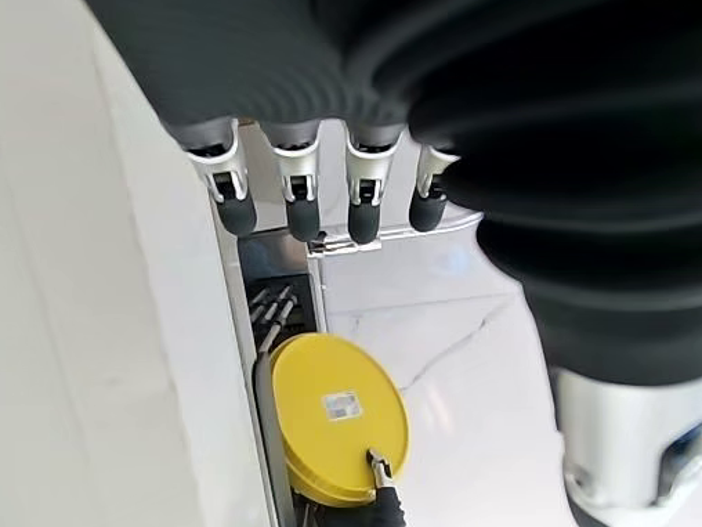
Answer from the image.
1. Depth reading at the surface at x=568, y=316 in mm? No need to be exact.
Depth: 79 millimeters.
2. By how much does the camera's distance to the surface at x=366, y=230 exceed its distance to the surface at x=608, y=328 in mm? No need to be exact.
About 98 millimeters further away.
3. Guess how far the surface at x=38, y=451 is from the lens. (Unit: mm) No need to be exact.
About 266 millimeters.
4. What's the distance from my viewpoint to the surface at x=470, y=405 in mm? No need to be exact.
Roughly 810 millimeters from the viewpoint.
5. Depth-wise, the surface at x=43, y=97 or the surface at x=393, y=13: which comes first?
The surface at x=393, y=13 is in front.
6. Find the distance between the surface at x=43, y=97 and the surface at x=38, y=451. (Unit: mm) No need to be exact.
approx 205 millimeters
